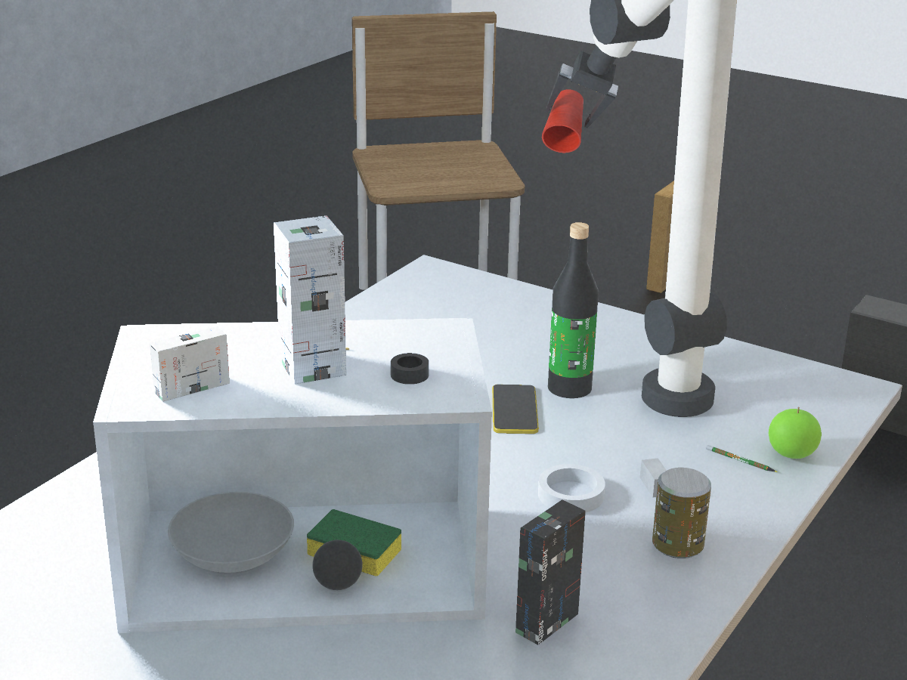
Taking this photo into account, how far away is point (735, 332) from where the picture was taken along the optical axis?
4.158 m

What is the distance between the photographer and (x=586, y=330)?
7.665 feet

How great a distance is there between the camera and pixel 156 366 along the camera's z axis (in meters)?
1.710

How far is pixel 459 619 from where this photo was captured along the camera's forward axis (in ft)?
6.085

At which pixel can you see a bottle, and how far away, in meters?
(574, 322), 2.324 meters

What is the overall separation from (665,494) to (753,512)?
0.700 feet

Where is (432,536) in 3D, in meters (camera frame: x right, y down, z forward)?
(-0.030, 0.280, 1.997)

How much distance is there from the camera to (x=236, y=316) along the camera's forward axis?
4.194m

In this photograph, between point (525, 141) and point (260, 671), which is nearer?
point (260, 671)

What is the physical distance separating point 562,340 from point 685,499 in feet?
1.590

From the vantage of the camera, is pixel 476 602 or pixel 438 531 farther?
pixel 438 531

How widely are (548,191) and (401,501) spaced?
3.217 metres

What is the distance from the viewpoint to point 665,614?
187.3 cm

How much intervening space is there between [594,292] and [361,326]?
542 mm

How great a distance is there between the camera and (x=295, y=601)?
6.102 feet

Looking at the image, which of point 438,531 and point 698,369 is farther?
point 698,369

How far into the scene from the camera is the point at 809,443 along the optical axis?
218.8 cm

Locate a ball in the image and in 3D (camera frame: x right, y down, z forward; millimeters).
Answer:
(337, 564), at (-152, 295, 1845)

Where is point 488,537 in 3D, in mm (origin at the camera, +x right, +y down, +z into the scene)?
(51, 285, 2023)
